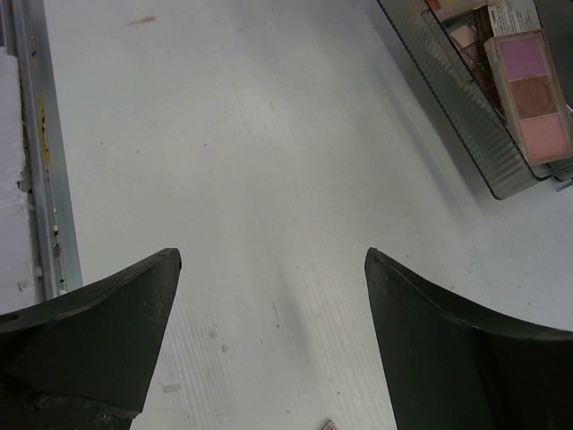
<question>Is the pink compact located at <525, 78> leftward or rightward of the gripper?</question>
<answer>Right!</answer>
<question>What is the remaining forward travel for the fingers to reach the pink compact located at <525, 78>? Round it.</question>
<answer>Roughly 0.18 meters ahead of the tips.</answer>
